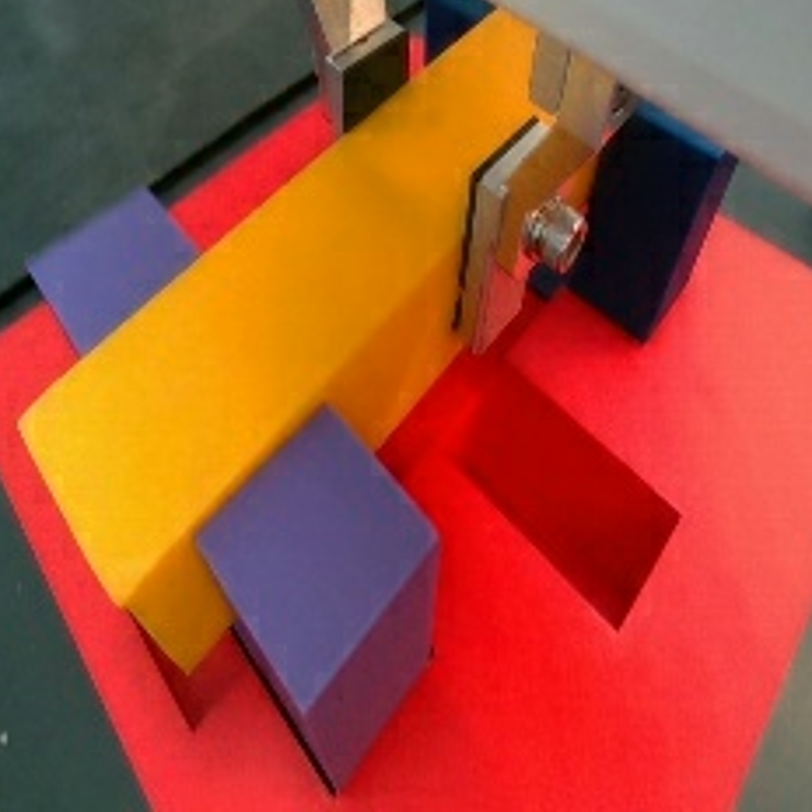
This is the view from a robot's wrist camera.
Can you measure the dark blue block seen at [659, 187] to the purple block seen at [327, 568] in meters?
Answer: 0.121
